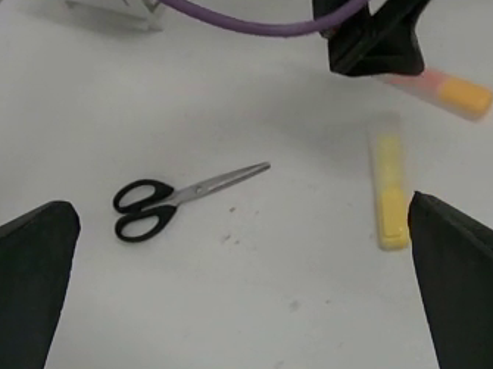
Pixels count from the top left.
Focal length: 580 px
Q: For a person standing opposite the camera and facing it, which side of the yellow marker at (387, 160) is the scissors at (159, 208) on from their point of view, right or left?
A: Right.
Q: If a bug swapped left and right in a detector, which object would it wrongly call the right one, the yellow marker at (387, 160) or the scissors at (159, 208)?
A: The scissors.
